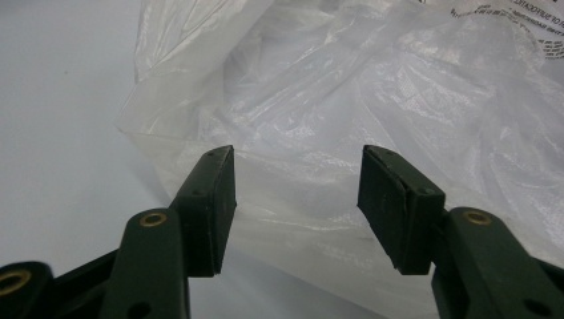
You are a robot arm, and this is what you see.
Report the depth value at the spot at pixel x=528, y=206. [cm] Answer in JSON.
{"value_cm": 12.3}
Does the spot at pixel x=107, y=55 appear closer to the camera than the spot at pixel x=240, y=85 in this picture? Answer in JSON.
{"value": false}
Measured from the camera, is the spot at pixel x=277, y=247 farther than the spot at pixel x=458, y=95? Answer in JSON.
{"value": false}
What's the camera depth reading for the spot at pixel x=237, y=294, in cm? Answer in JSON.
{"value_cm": 12.3}
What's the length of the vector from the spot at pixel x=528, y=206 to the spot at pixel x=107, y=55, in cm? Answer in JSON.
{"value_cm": 27.5}
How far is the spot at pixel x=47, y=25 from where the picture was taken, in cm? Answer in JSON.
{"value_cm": 24.6}
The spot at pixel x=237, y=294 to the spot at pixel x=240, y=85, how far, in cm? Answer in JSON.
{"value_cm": 12.3}
